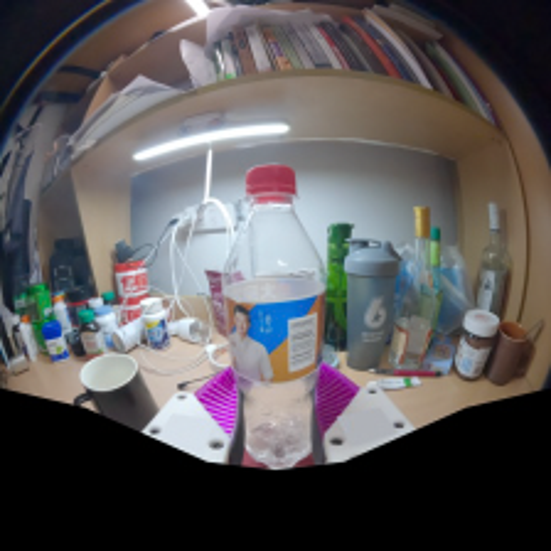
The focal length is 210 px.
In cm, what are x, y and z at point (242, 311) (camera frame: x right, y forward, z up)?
(-1.4, 8.8, -1.5)

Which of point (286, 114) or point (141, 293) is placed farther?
point (141, 293)

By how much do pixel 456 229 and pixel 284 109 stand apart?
63.5 centimetres

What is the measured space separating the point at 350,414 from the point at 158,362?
41.2cm

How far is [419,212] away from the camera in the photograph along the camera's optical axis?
0.917ft

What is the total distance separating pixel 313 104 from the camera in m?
0.273

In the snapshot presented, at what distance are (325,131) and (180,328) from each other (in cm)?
55.6

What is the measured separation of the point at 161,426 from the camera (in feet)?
0.200

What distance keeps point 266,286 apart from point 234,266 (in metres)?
0.018

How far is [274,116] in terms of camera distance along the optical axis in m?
0.321

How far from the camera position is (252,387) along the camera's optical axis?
0.314 feet

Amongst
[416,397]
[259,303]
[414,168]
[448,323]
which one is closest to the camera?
[259,303]

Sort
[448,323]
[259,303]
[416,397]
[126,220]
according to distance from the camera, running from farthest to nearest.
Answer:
[126,220], [448,323], [416,397], [259,303]

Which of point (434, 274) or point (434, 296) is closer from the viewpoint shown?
point (434, 296)

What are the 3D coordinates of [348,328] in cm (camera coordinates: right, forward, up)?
(12.6, 35.7, -9.5)

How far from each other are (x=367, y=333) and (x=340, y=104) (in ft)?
1.280

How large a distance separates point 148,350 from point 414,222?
788 millimetres

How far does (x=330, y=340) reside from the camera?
1.411ft

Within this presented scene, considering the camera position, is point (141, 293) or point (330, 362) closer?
point (330, 362)

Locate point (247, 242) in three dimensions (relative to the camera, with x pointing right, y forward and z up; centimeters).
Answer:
(-1.3, 9.3, 1.4)

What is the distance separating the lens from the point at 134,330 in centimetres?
40.0

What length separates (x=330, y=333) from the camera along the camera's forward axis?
1.412 feet

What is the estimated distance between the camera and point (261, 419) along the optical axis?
10.0 cm
